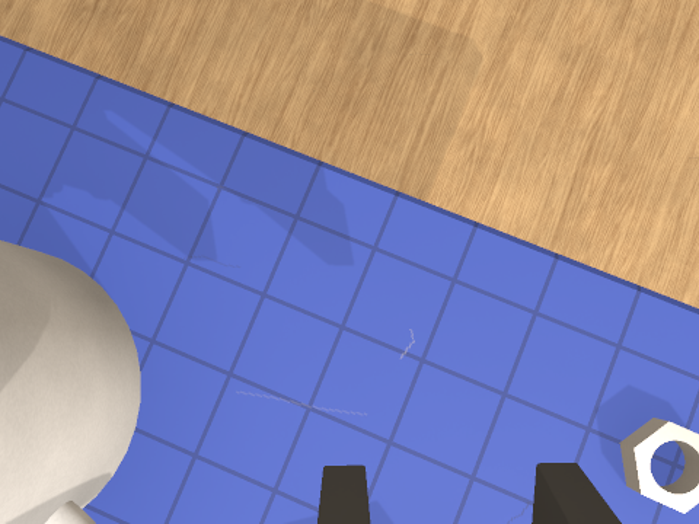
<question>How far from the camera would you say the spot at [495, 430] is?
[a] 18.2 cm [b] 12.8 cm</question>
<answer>[a] 18.2 cm</answer>
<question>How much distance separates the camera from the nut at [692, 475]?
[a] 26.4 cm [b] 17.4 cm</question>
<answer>[b] 17.4 cm</answer>
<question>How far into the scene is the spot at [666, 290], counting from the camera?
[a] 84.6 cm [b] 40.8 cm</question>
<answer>[a] 84.6 cm</answer>
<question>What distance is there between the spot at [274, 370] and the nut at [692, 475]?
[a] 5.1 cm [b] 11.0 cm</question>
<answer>[b] 11.0 cm</answer>
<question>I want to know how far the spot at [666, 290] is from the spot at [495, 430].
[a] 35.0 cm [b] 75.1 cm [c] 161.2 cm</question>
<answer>[b] 75.1 cm</answer>
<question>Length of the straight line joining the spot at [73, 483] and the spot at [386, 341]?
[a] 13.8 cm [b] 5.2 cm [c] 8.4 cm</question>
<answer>[c] 8.4 cm</answer>
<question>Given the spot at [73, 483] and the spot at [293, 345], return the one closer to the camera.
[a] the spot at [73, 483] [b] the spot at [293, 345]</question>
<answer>[a] the spot at [73, 483]</answer>
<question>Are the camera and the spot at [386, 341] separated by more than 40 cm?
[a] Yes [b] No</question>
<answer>[b] No</answer>
